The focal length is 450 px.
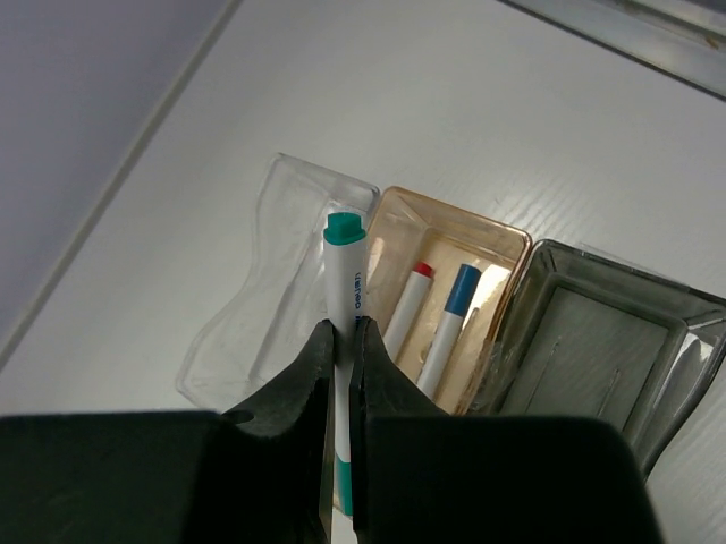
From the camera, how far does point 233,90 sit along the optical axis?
1.299ft

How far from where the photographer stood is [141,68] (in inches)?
16.33

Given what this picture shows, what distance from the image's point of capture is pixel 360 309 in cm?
13.0

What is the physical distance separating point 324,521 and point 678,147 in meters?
0.26

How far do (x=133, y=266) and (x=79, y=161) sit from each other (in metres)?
0.12

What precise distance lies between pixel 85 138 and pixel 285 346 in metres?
0.29

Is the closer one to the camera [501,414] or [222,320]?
[501,414]

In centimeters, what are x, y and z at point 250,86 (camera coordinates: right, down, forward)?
(-10.0, -16.4, 38.7)

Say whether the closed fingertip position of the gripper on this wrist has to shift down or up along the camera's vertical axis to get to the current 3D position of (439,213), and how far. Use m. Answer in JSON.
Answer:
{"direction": "up", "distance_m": 0.050}

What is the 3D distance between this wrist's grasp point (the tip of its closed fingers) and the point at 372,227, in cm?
9.8

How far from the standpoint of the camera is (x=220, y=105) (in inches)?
15.73

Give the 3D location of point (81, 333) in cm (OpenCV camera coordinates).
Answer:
(-27.3, 5.6, 42.6)

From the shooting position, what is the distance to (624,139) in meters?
0.25

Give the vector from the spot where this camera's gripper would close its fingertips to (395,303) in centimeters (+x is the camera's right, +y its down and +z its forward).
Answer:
(2.4, -0.2, 13.2)

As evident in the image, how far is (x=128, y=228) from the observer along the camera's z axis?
0.42 metres

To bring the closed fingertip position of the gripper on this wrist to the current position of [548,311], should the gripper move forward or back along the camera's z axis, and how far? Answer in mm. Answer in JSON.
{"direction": "forward", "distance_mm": 102}

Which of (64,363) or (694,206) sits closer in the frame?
(694,206)

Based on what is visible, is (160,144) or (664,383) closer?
(664,383)

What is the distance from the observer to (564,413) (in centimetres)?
24.0

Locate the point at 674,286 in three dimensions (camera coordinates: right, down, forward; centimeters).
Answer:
(12.3, 0.4, 17.6)

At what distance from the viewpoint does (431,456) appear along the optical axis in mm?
32

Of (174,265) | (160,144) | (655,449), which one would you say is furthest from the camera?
(160,144)

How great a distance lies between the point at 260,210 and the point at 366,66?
0.451ft

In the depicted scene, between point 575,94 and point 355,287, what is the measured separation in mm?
224

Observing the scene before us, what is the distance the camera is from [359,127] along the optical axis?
331 millimetres

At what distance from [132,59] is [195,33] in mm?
66

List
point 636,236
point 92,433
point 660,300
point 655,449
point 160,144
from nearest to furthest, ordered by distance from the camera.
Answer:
point 92,433 < point 660,300 < point 655,449 < point 636,236 < point 160,144
